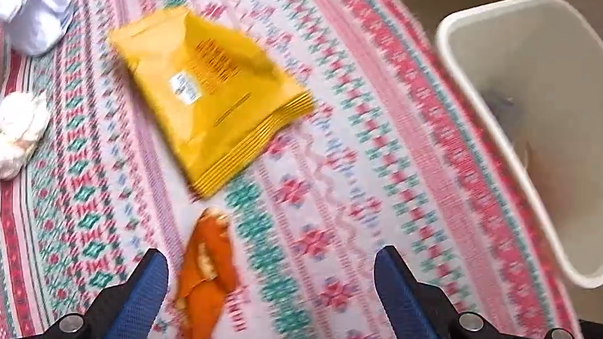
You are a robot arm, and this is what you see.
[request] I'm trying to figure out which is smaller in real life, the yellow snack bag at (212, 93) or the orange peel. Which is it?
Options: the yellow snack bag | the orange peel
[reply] the orange peel
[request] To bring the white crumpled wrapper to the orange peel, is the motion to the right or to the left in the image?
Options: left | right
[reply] right
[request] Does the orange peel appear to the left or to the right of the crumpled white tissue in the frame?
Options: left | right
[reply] right
